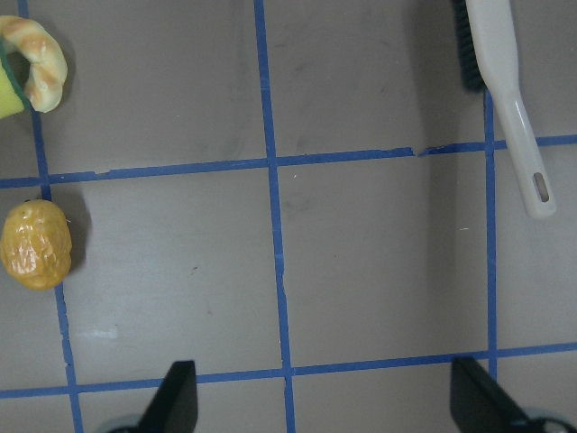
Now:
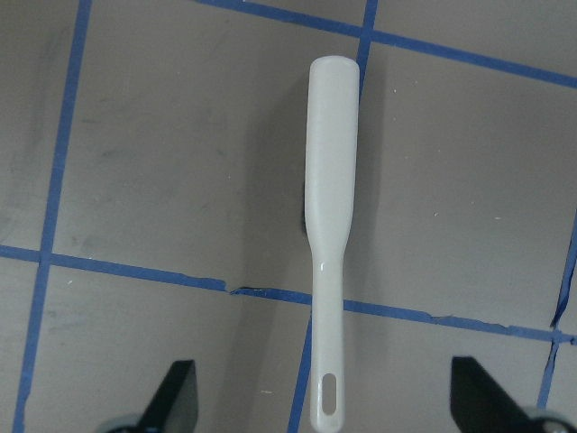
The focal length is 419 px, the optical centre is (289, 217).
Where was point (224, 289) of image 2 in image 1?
[412, 153]
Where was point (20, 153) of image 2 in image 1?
[235, 85]
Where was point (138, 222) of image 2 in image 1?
[335, 116]
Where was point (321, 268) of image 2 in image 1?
[502, 97]
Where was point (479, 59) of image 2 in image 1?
out of view
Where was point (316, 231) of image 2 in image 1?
[492, 72]
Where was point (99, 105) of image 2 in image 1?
[284, 31]
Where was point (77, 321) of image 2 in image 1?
[307, 206]
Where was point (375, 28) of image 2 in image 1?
out of view
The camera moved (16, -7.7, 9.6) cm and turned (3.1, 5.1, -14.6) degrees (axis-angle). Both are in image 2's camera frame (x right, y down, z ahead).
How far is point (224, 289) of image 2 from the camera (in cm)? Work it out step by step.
Same point in image 1: (412, 153)
Lens distortion: small
With the camera's turn undone = (412, 153) rotated by (-3.1, -5.1, 14.6) degrees = (381, 204)
Parallax in x = 381 - 224 = 157 px
Pixels from centre = 381 - 289 = 92 px
Depth = (focal length * move right - pixels from centre * move ahead) / parallax = (419 * 16 - 92 * 9.6) / 157 = (6704 - 883.2) / 157 = 5820.8 / 157 = 37.1 cm
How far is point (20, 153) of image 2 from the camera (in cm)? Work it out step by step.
Same point in image 1: (235, 85)
Lens distortion: small
With the camera's turn undone = (235, 85) rotated by (-3.1, -5.1, 14.6) degrees = (230, 94)
Parallax in x = 230 - 20 = 210 px
Pixels from centre = 230 - 289 = -59 px
Depth = (focal length * move right - pixels from centre * move ahead) / parallax = (419 * 16 - (-59) * 9.6) / 210 = (6704 - (-566.4)) / 210 = 7270.4 / 210 = 34.6 cm
